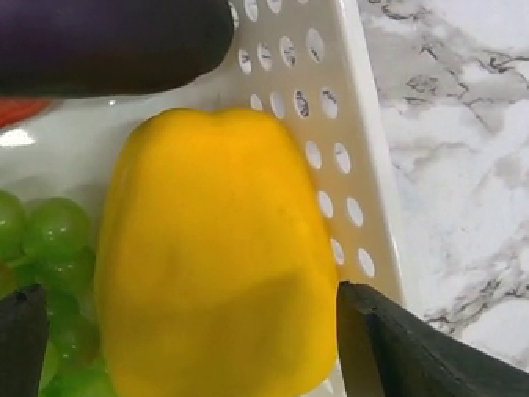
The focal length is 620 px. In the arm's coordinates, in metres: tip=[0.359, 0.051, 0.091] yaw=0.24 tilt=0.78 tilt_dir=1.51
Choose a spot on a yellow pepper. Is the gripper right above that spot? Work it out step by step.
Yellow pepper: at (218, 280)
Going straight down, the gripper lands at: (186, 293)
Gap right in the picture ~ 0.008 m
Gap up in the picture ~ 0.003 m
Picture right, in the arm's axes = (cos(yaw), sin(yaw)) = (cos(0.24), sin(0.24)) = (0.971, 0.238)
Picture up, in the arm's axes = (-sin(yaw), cos(yaw)) = (-0.238, 0.971)
Move = gap right * picture right + gap up * picture up = 0.008 * (0.971, 0.238) + 0.003 * (-0.238, 0.971) = (0.007, 0.005) m
Target = tip + move = (0.359, 0.051) + (0.007, 0.005) = (0.366, 0.056) m
Length of the move = sqrt(0.007**2 + 0.005**2) = 0.009 m
Lined up (within 0.02 m)? 0.009 < 0.02, so yes
